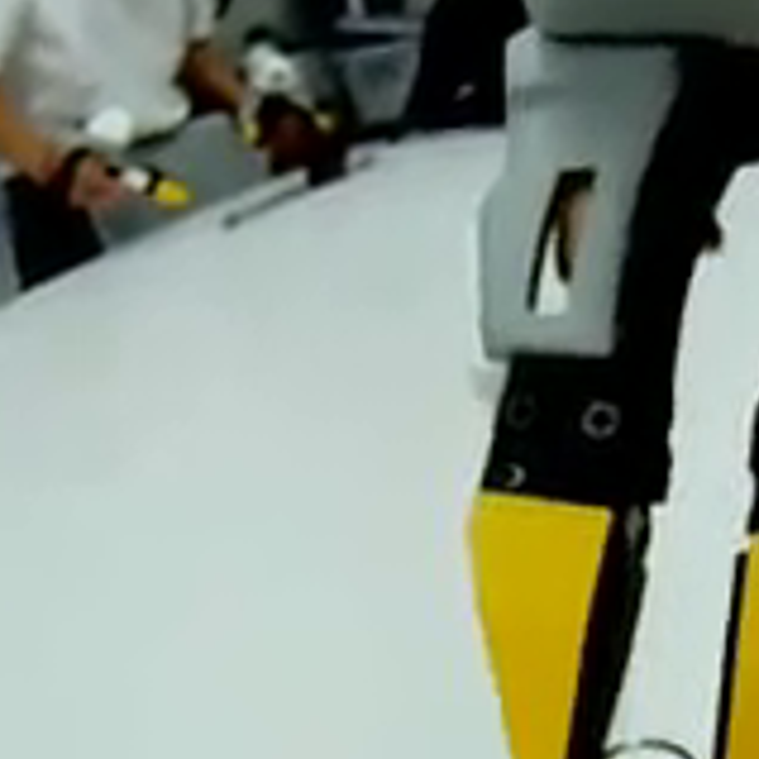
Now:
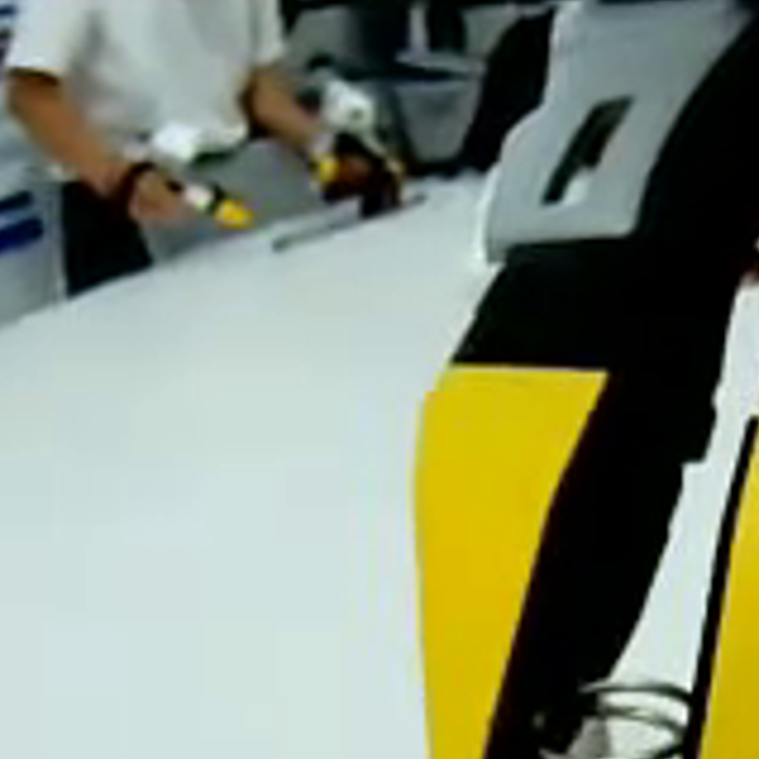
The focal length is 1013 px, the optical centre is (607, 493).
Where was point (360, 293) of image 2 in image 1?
[315, 267]
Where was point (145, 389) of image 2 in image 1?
[104, 377]
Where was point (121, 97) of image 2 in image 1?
[58, 87]
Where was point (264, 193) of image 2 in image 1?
[207, 170]
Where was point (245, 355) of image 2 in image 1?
[202, 334]
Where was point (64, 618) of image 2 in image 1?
[39, 614]
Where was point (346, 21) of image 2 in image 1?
out of view
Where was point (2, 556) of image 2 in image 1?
out of view
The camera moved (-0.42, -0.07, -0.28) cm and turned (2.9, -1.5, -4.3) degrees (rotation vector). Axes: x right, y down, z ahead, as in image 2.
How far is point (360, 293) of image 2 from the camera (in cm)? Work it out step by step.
In image 1: (315, 267)
Lens distortion: too large to triangulate
Depth: about 106.4 cm
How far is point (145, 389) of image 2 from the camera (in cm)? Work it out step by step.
In image 1: (104, 377)
Lens distortion: too large to triangulate
Depth: about 81.4 cm
